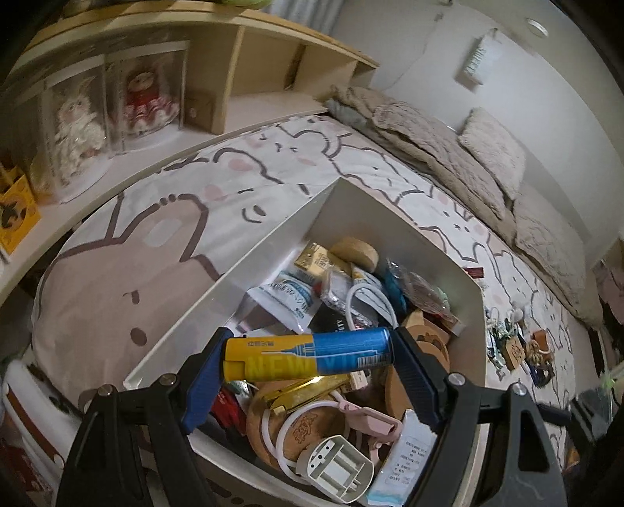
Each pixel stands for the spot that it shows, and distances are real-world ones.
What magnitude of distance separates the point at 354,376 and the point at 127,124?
530mm

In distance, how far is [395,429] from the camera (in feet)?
0.51

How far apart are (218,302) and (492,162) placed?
1134mm

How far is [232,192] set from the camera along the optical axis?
35.2cm

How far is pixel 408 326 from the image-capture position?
0.25 meters

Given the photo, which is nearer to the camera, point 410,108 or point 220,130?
point 220,130

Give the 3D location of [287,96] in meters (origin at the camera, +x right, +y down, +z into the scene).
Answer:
(-0.087, -0.673, 0.764)

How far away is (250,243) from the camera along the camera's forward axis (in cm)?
31.3

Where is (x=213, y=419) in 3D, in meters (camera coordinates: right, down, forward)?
(-0.085, 0.133, 0.168)

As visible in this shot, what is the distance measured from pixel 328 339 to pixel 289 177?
15.78 inches

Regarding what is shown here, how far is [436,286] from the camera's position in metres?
0.31

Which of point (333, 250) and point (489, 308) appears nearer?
point (333, 250)

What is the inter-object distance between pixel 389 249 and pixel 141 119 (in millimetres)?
496

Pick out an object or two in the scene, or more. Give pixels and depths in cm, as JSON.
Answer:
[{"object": "cartoon-bear sheet", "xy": [163, 242], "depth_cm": 26.0}, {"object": "white plastic plug adapter", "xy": [339, 468], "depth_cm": 14.6}]

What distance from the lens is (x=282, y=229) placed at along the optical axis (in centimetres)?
20.5

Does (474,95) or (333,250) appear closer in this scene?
(333,250)

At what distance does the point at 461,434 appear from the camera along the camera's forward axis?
0.04 meters

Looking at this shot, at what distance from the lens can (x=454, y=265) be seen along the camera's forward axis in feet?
0.93
